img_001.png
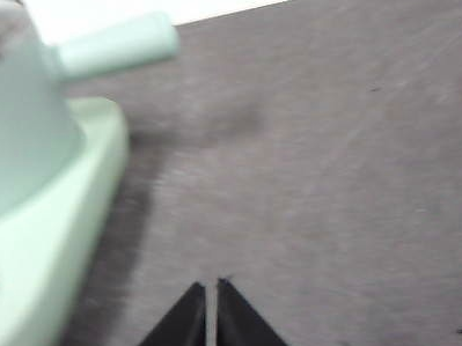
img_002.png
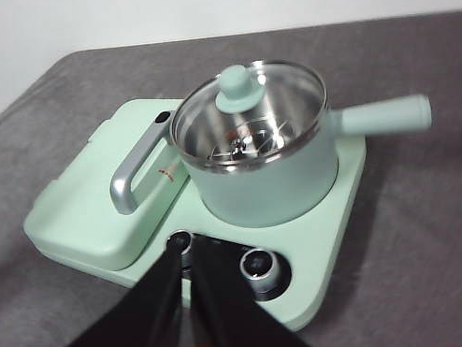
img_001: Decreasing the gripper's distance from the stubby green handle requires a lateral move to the left.
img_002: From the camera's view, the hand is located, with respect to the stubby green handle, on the left.
